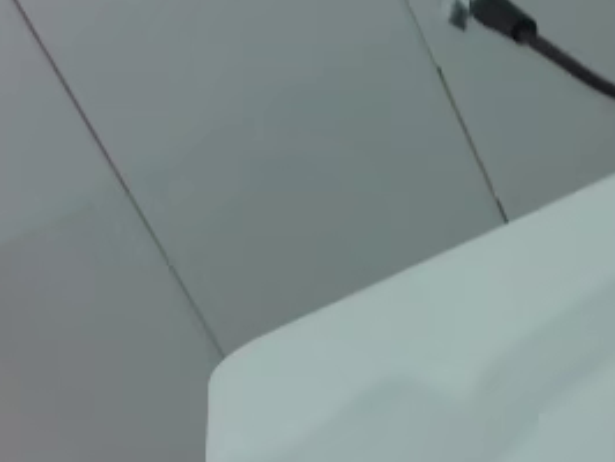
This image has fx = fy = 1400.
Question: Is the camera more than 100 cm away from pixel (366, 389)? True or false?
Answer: False.

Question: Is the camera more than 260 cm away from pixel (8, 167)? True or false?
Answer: False.

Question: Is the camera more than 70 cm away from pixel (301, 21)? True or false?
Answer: True.

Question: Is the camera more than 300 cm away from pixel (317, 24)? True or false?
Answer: False.

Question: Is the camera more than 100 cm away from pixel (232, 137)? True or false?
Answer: True.

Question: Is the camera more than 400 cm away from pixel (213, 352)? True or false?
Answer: False.

